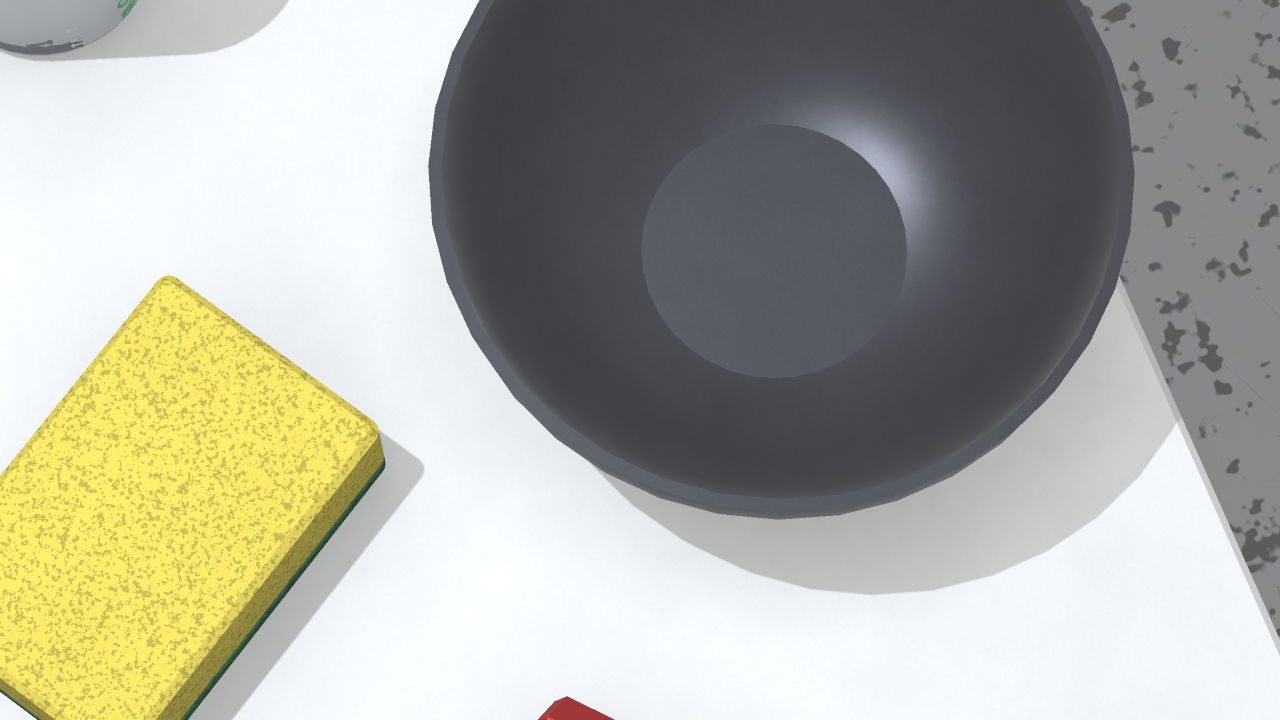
[INFO] the spot at (969, 134) depth from viewpoint: 1.119 m
[INFO] the spot at (901, 130) range from camera: 1.127 m
[INFO] the bowl at (781, 232) distance to camera: 1.123 m
[INFO] viewer distance to the spot at (853, 298): 1.118 m
